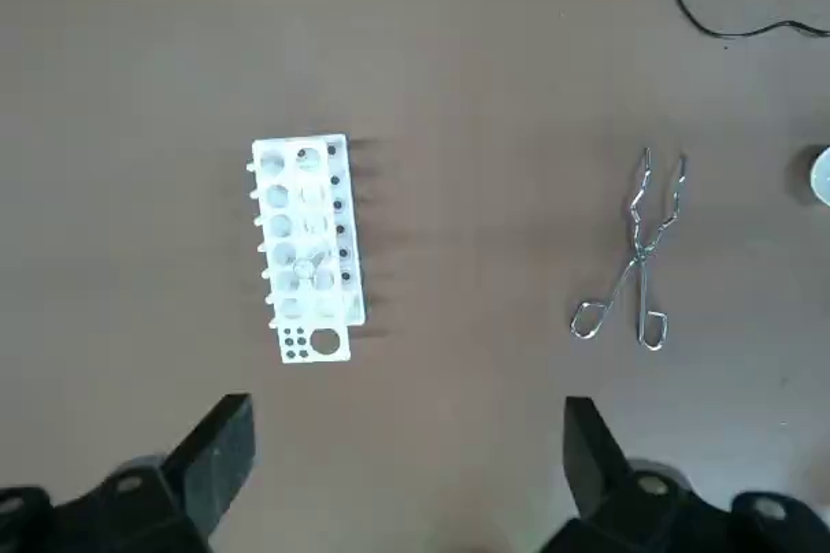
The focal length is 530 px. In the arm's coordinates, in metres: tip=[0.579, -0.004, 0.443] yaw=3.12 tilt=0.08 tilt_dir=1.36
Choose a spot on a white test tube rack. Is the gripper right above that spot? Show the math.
White test tube rack: at (307, 248)
Going straight down, the gripper lands at: (446, 195)
Gap right in the image ≈ -0.131 m
Gap up in the image ≈ -0.039 m
Image right, in the arm's axes = (cos(yaw), sin(yaw)) = (cos(3.12), sin(3.12)) = (-1.000, 0.022)
Image up, in the arm's axes = (-sin(yaw), cos(yaw)) = (-0.022, -1.000)
Move = gap right × image right + gap up × image up = -0.131 × (-1.000, 0.022) + (-0.039) × (-0.022, -1.000) = (0.132, 0.036) m
Goal = tip + move = (0.579, -0.004) + (0.132, 0.036) = (0.711, 0.032) m
Length of the move = √(0.132² + 0.036²) = 0.137 m
Lined up (within 0.02 m)? 0.137 ≥ 0.02, so no
